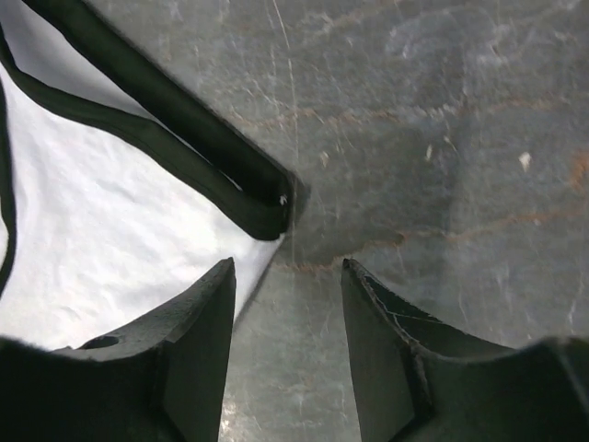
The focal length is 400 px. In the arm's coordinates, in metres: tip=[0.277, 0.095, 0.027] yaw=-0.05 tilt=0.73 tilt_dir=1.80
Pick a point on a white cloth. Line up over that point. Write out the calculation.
White cloth: at (124, 235)
Spot straight below the gripper: (300, 253)
Gap right in the picture ≈ -0.083 m
Gap up in the picture ≈ 0.004 m
Picture right, in the arm's axes = (cos(yaw), sin(yaw)) = (cos(-0.05), sin(-0.05)) = (0.999, -0.050)
Picture up, in the arm's axes = (-sin(yaw), cos(yaw)) = (0.050, 0.999)
Move = gap right × picture right + gap up × picture up = -0.083 × (0.999, -0.050) + 0.004 × (0.050, 0.999) = (-0.083, 0.008) m
Target = tip + move = (0.277, 0.095) + (-0.083, 0.008) = (0.194, 0.103) m
Length of the move = √((-0.083)² + 0.008²) = 0.083 m
Lined up before moving (within 0.02 m)? 0.083 ≥ 0.02, so no
